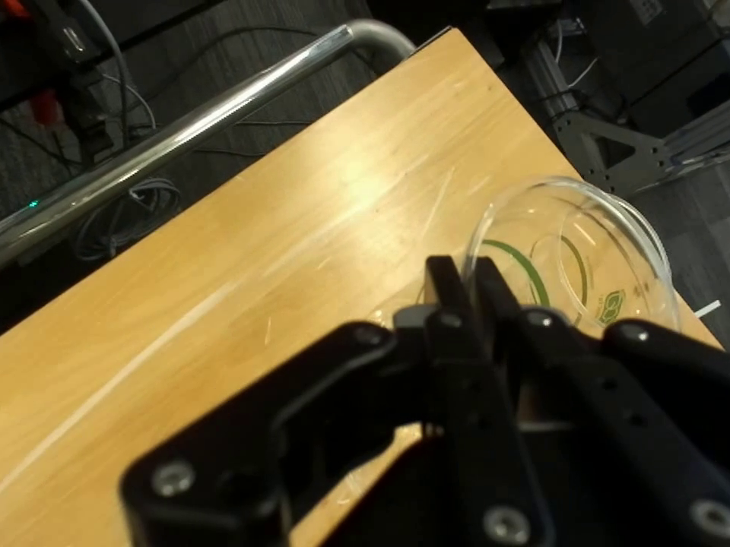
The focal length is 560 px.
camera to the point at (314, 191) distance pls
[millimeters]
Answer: Roughly 403 mm from the viewpoint.
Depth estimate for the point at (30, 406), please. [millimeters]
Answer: Depth: 298 mm.
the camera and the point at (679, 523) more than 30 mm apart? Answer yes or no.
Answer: yes
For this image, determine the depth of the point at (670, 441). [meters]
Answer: Somewhere near 0.080 m.
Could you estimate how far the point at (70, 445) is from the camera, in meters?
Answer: It's roughly 0.300 m from the lens.
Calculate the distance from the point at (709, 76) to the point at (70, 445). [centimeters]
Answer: About 178.8 cm, straight-line.
